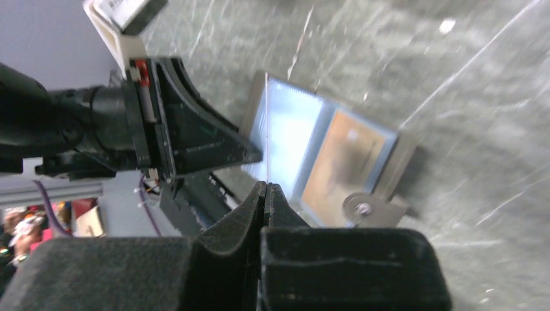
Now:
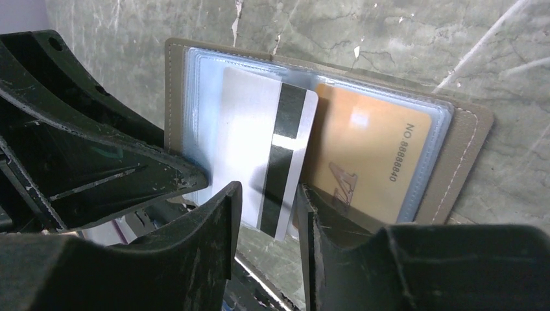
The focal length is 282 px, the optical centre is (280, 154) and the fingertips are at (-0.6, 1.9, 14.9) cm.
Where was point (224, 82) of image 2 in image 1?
[285, 102]
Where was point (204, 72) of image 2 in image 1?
[274, 94]
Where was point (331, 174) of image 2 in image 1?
[330, 166]
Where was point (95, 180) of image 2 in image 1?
[198, 146]
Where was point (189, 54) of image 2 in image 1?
[264, 84]
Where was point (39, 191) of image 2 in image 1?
[170, 146]
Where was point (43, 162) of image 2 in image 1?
[173, 130]
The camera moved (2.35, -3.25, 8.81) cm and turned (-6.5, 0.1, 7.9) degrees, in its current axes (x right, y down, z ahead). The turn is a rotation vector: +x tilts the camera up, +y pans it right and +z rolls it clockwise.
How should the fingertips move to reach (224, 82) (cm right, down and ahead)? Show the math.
In image 1: (285, 102)
Lens distortion: small
Corrected for the turn = (285, 102) rotated by (6.5, -0.1, -7.9) degrees = (275, 68)
Shift in x = 275 - 224 = 51 px
Pixels from centre = 275 - 280 = -5 px
Depth = (focal length * move right - pixels from centre * move ahead) / shift = (282 * 2.35 - (-5) * 8.81) / 51 = (662.7 - (-44.05)) / 51 = 706.75 / 51 = 13.9 cm
Right of the camera = (x - centre x) * depth / focal length = (224 - 280) * 13.9 / 282 = -2.8 cm
Down from the camera = (y - centre y) * depth / focal length = (82 - 154) * 13.9 / 282 = -3.5 cm
From the fingertips = (right, down, depth) - fingertips = (-2.8, -3.5, 13.9) - (-0.6, 1.9, 14.9) = (-2.2, -5.4, -1.0) cm
Between the fingers? no
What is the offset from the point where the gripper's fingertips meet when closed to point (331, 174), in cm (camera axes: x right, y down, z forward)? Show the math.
In image 1: (330, 166)
Lens distortion: small
Corrected for the turn = (330, 166) rotated by (6.5, -0.1, -7.9) degrees = (329, 127)
Shift in y = 127 - 174 = -47 px
Pixels from centre = 127 - 154 = -27 px
Depth = (focal length * move down - pixels from centre * move ahead) / shift = (282 * (-3.25) - (-27) * 8.81) / (-47) = (-916.5 - (-237.87)) / (-47) = -678.63 / (-47) = 14.4 cm
Right of the camera = (x - centre x) * depth / focal length = (331 - 280) * 14.4 / 282 = 2.6 cm
Down from the camera = (y - centre y) * depth / focal length = (174 - 154) * 14.4 / 282 = 1.0 cm
From the fingertips = (right, down, depth) - fingertips = (2.6, 1.0, 14.4) - (-0.6, 1.9, 14.9) = (3.2, -0.9, -0.5) cm
Between the fingers? maybe
